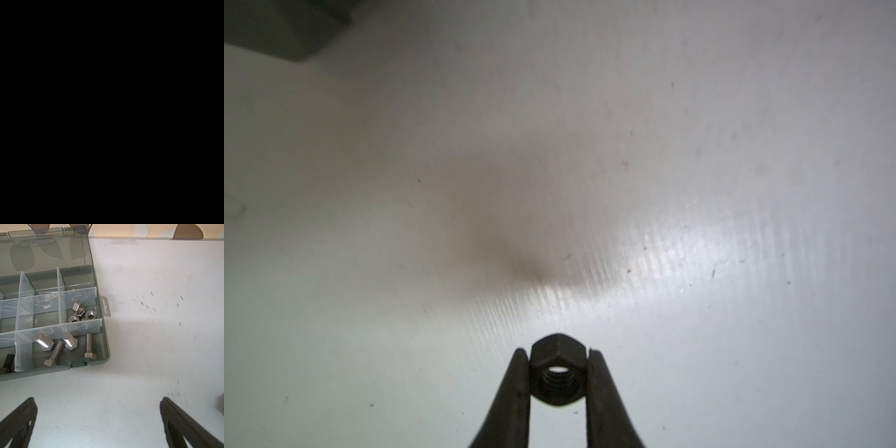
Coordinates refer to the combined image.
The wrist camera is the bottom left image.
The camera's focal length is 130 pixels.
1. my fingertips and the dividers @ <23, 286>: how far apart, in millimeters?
258 mm
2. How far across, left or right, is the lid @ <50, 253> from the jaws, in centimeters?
13.5 cm to the left
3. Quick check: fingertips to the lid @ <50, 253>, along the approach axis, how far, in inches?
14.0 in
